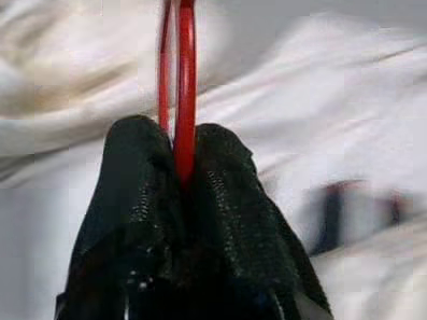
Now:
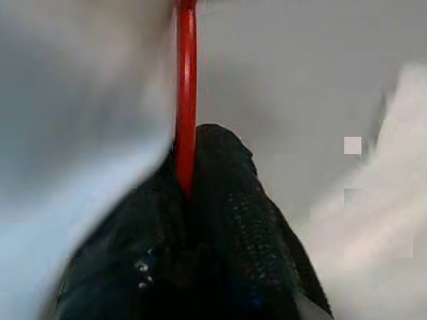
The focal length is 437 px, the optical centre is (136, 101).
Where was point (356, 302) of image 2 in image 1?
hidden
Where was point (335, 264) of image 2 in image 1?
[204, 118]
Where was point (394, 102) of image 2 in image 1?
[294, 40]
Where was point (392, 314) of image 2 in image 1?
hidden
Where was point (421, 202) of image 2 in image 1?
[275, 96]
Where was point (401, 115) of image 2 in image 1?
[294, 49]
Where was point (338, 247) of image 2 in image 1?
[210, 110]
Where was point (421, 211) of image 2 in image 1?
[271, 100]
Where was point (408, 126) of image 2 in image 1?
[295, 56]
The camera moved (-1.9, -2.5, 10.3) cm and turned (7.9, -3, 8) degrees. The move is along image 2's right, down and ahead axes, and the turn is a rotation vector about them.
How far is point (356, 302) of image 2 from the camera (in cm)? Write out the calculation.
Same point in image 1: hidden, so can't triangulate
Depth ~ 17.0 cm
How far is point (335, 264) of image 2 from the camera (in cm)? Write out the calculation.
Same point in image 1: (204, 118)
Lens distortion: small
Corrected for the turn = (204, 118) rotated by (-7.9, 3, -8) degrees = (235, 168)
Disparity in x = 235 - 335 = -100 px
Pixels from centre = 235 - 136 = 99 px
Depth = (focal length * move right - pixels from centre * move ahead) / disparity = (437 * (-1.9) - 99 * 10.3) / (-100) = (-830.3 - 1019.7) / (-100) = -1850 / (-100) = 18.5 cm
